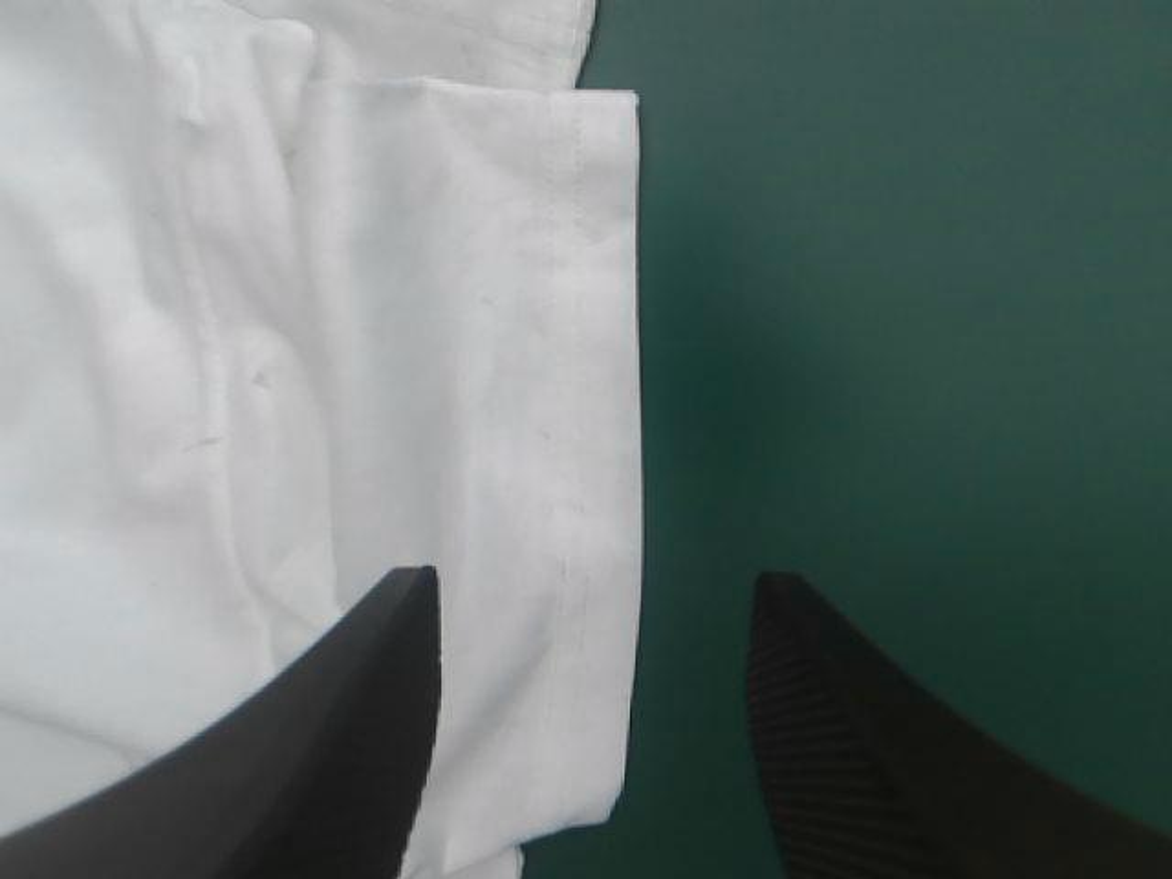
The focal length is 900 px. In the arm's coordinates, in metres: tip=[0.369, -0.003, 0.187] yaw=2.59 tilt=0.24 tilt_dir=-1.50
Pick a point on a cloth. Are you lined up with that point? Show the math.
Cloth: pixel (319, 288)
Where the gripper would land: (650, 453)
Offset right in the picture: about -0.086 m
Offset up in the picture: about 0.040 m
Picture right, in the arm's axes = (cos(yaw), sin(yaw)) = (cos(2.59), sin(2.59)) = (-0.852, 0.524)
Picture up, in the arm's axes = (-sin(yaw), cos(yaw)) = (-0.524, -0.852)
Move = offset right * picture right + offset up * picture up = -0.086 * (-0.852, 0.524) + 0.040 * (-0.524, -0.852) = (0.052, -0.079) m
Target = tip + move = (0.369, -0.003) + (0.052, -0.079) = (0.421, -0.082) m
Distance to move = sqrt(0.052^2 + (-0.079)^2) = 0.095 m
Lined up (within 0.02 m)? 0.095 >= 0.02, so no
